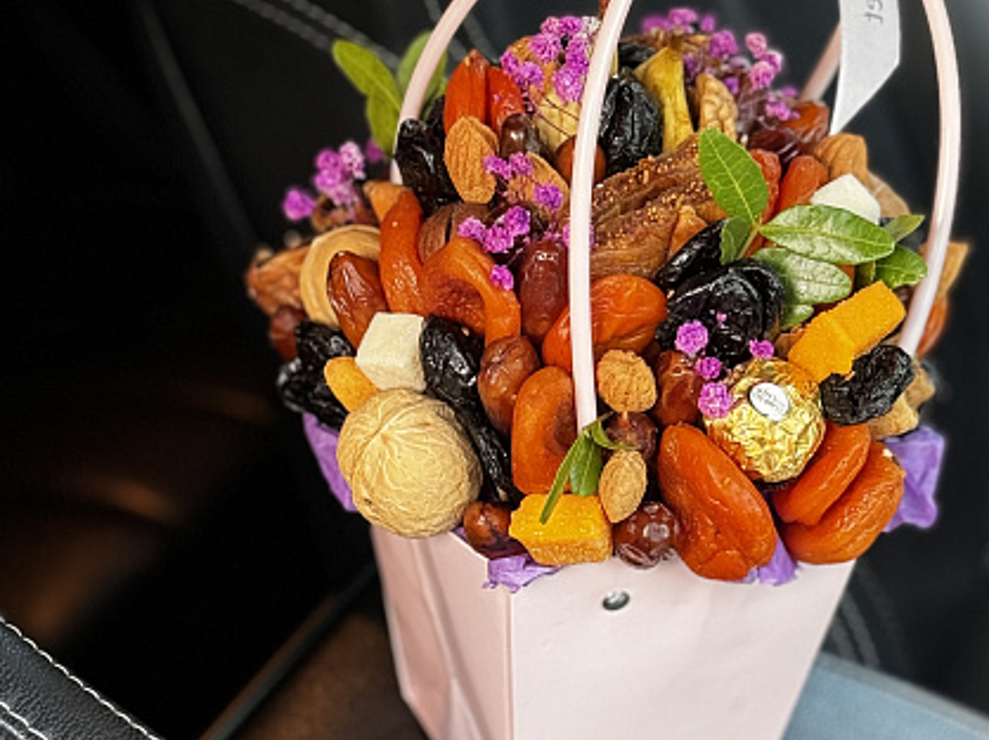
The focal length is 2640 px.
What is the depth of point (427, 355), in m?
0.686
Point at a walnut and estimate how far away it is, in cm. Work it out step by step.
Pixel: (408, 464)
Endpoints: (363, 403), (455, 526)
Apparent span = sqrt((455 - 363)**2 + (526 - 403)**2) = 154 px
Real span ~ 3.9 cm
Distance = focal length * real span / apparent span = 2640 * 3.9 / 154 = 66.9 cm
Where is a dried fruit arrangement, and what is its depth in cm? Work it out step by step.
Pixel: (675, 315)
Endpoints: (263, 251), (931, 386)
Apparent span = sqrt((931 - 263)**2 + (386 - 251)**2) = 682 px
Real span ~ 17.6 cm
Distance = focal length * real span / apparent span = 2640 * 17.6 / 682 = 68.1 cm
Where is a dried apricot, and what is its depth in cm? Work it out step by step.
Pixel: (713, 507)
Endpoints: (673, 426), (746, 573)
Apparent span = sqrt((746 - 673)**2 + (573 - 426)**2) = 164 px
Real span ~ 4.2 cm
Distance = focal length * real span / apparent span = 2640 * 4.2 / 164 = 67.6 cm
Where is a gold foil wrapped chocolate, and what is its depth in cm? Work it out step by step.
Pixel: (770, 419)
Endpoints: (763, 478), (777, 360)
Apparent span = sqrt((777 - 763)**2 + (478 - 360)**2) = 119 px
Real span ~ 3.0 cm
Distance = focal length * real span / apparent span = 2640 * 3.0 / 119 = 66.6 cm
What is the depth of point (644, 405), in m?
0.671
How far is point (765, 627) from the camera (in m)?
0.746
